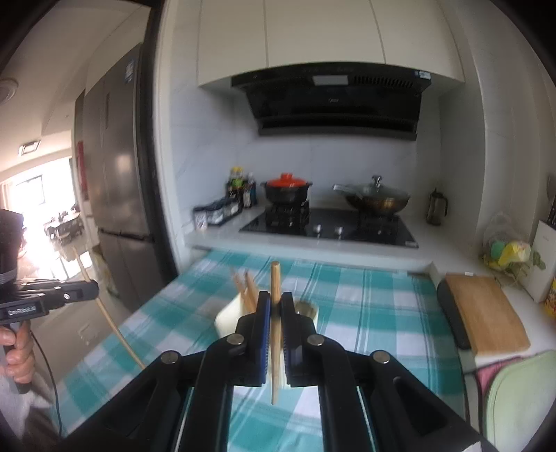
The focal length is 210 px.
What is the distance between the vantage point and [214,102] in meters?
0.983

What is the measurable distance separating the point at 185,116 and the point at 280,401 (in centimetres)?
108.5

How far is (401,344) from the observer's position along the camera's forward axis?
15.22 inches

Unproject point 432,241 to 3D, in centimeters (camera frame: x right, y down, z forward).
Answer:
(68.1, 0.3, 73.3)

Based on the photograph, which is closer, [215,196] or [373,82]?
[373,82]

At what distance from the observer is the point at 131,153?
2.627 feet

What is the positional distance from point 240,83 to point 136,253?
1.072 meters

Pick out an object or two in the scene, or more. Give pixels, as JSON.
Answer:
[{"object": "upright chopstick", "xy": [275, 282]}]

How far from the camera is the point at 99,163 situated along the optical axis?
3.112 feet

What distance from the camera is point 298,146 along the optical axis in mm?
1170

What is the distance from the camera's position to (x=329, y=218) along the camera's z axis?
3.394 feet

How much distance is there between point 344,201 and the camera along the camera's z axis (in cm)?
119.3

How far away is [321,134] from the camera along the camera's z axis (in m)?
1.097

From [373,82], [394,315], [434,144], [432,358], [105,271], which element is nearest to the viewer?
[432,358]

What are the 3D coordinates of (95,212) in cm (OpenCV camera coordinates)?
(-133.5, -20.4, 117.2)

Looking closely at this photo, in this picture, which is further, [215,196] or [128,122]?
[215,196]

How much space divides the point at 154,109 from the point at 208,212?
21.47 inches

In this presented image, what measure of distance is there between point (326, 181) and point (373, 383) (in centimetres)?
123.6
